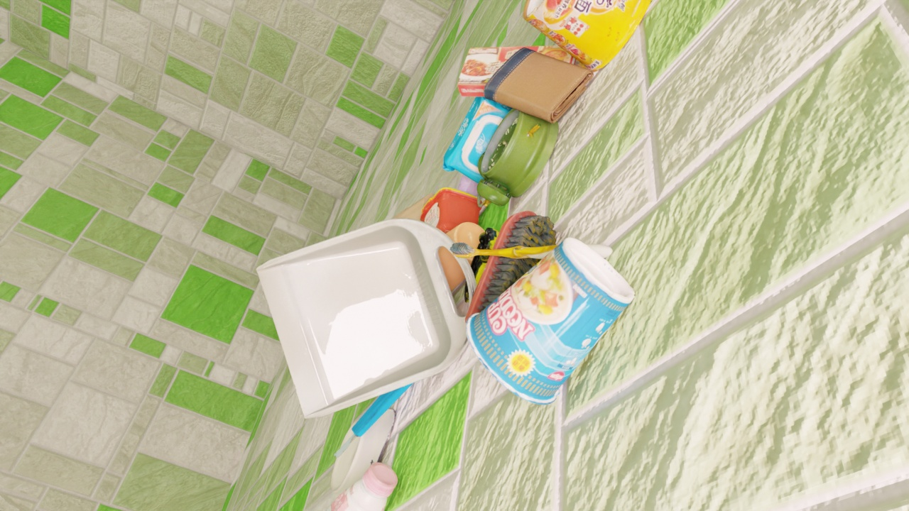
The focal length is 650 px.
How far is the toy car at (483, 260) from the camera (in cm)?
82.1
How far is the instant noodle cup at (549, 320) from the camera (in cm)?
52.4
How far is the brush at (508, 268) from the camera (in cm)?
68.7
